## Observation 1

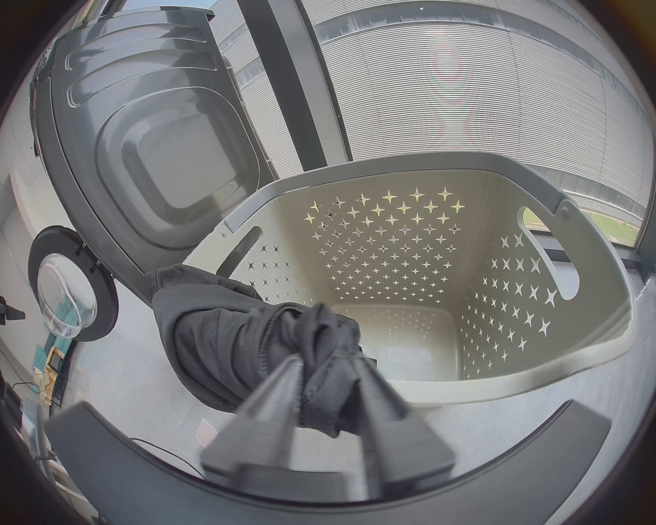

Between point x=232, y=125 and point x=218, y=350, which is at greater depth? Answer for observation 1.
Point x=232, y=125 is further.

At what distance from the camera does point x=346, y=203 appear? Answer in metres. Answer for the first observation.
Around 0.284 m.

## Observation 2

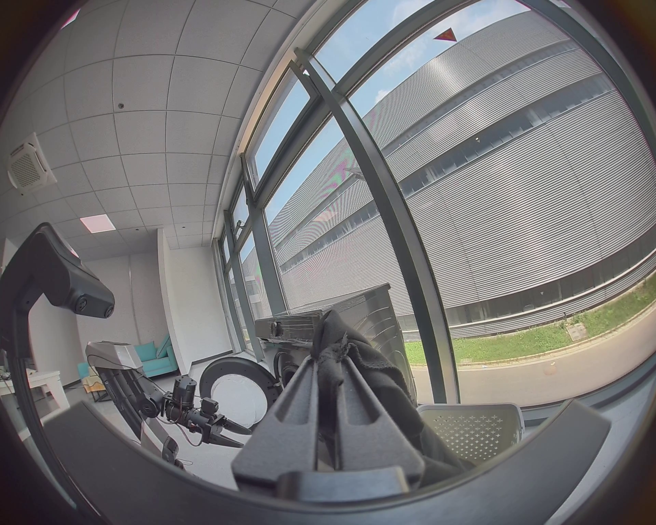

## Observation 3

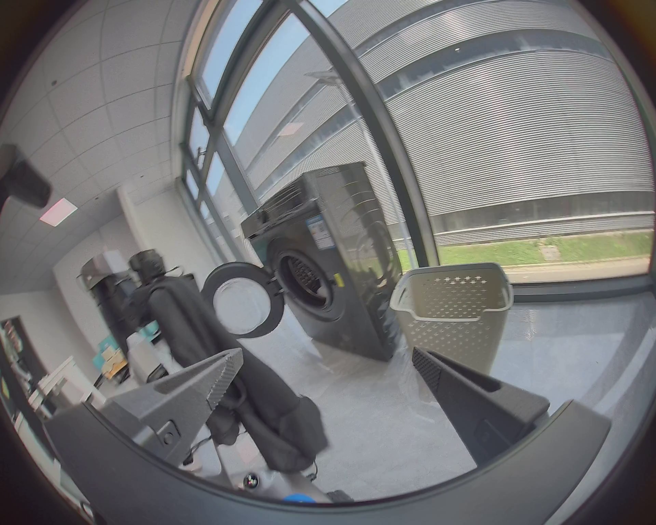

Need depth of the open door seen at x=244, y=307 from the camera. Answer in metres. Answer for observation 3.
About 0.885 m.

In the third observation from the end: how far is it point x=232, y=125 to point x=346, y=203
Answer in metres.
It comes to 0.307 m.

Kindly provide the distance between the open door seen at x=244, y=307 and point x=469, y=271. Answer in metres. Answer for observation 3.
Around 1.050 m, point to point.

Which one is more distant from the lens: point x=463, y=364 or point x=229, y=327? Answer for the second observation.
I'd go with point x=229, y=327.

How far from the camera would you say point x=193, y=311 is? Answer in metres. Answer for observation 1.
It's about 0.114 m away.

